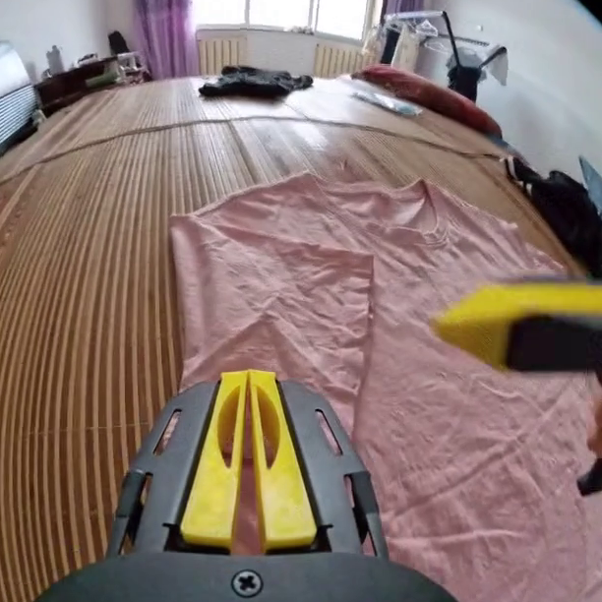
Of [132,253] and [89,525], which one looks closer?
[89,525]

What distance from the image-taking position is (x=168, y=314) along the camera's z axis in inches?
10.28

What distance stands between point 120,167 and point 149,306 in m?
0.380

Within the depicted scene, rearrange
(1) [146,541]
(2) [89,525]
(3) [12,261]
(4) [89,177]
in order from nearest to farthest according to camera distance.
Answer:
(1) [146,541], (2) [89,525], (3) [12,261], (4) [89,177]

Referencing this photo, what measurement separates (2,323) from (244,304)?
1.019 feet

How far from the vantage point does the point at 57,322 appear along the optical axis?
0.749 ft

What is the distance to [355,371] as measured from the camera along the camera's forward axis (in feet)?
0.817

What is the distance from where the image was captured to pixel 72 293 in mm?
255

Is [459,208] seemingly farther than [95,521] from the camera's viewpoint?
Yes

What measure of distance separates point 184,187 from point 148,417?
36.2cm

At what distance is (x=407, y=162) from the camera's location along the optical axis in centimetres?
65.1

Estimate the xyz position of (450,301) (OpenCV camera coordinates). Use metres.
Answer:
(0.195, -0.008, 0.347)

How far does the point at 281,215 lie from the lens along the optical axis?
370 mm

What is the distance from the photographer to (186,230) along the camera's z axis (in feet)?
1.057

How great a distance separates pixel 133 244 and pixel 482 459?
473mm

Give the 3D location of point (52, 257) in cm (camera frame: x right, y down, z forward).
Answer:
(-33.3, -8.6, 28.7)

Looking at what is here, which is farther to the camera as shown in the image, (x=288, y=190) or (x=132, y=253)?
(x=288, y=190)

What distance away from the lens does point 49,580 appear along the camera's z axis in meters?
0.074

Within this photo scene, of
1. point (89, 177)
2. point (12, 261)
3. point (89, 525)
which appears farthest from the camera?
point (89, 177)

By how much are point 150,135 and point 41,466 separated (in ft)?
2.316

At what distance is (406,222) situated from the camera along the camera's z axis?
43.2cm

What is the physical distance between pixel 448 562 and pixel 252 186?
0.534m

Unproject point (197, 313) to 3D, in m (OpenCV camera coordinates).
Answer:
(-0.098, 0.009, 0.252)
